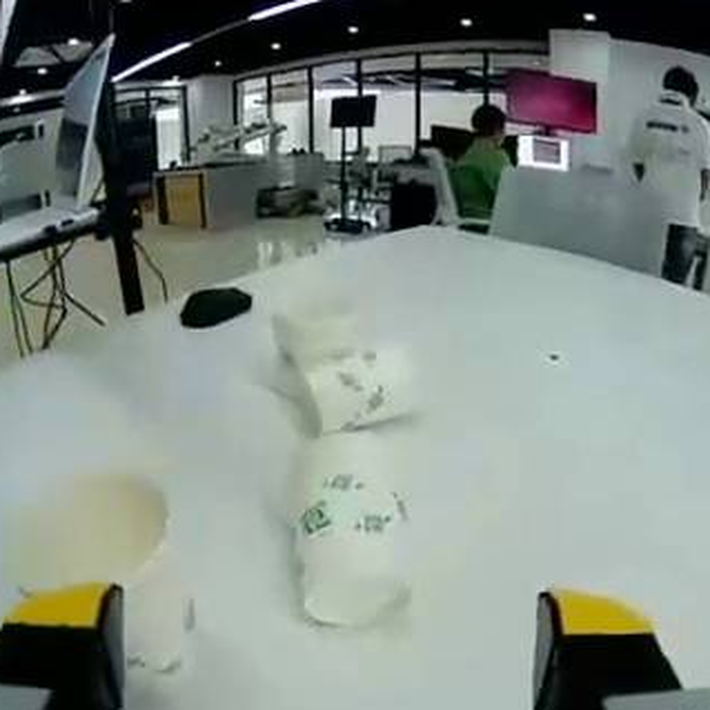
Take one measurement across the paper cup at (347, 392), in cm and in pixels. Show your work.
Actual size ≈ 8.3 cm
Endpoints: (306, 404), (411, 375)
Size in the image = √((411 − 306)² + (404 − 375)²) = 109 px
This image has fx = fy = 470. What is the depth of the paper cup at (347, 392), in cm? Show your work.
Depth = focal length × actual size ÷ size in the image = 470 × 8.3 ÷ 109 = 35.8 cm
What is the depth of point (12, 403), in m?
0.42
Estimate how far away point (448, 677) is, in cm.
18.6
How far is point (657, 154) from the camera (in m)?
1.59
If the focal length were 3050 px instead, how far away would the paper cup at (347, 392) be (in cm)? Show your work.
Depth = focal length × actual size ÷ size in the image = 3050 × 8.3 ÷ 109 = 232.2 cm
